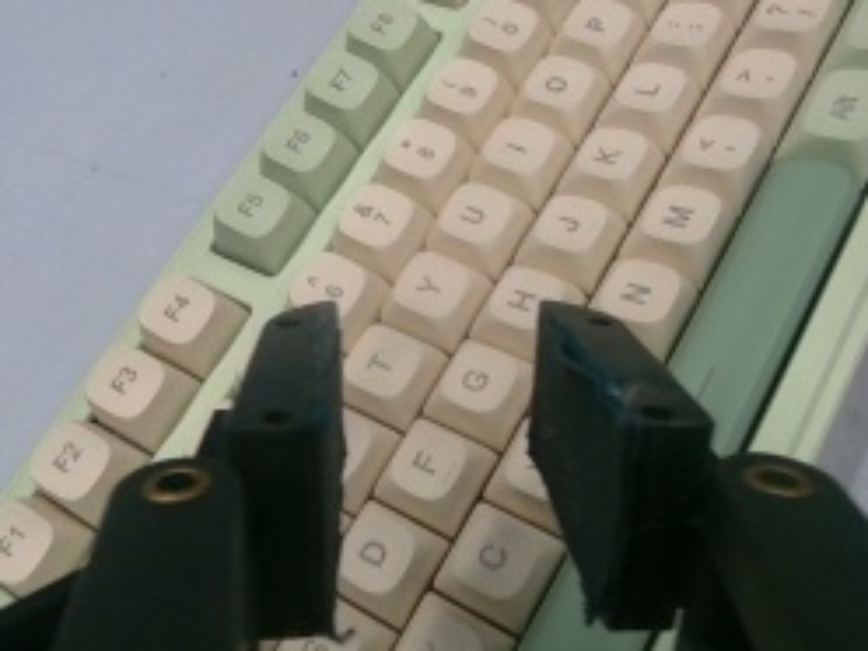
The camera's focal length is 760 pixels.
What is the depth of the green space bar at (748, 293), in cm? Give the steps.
True span ≈ 1.7 cm
Edge pixels: (715, 277), (799, 319)
Apparent span = √((799 − 715)² + (319 − 277)²) = 94 px
Distance from the camera = focal length × true span / apparent span = 760 × 1.7 / 94 = 13.7 cm
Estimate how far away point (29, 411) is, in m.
0.212
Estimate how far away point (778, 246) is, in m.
0.140
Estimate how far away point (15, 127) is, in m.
0.269
